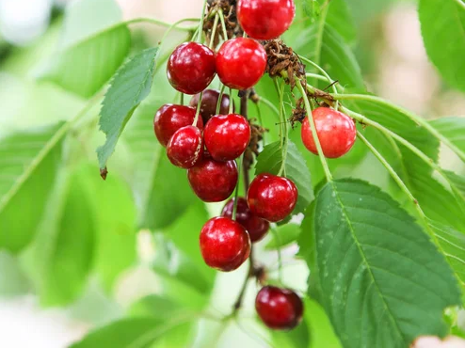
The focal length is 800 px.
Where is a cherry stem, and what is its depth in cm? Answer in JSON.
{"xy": [313, 131], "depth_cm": 29.3}
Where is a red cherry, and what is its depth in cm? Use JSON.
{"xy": [329, 133], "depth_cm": 29.5}
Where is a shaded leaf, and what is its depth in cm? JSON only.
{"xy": [124, 99], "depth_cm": 30.1}
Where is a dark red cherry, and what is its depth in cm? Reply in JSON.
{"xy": [265, 11], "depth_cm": 28.2}
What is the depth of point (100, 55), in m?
0.423
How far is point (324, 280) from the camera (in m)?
0.295
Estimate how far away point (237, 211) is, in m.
0.339
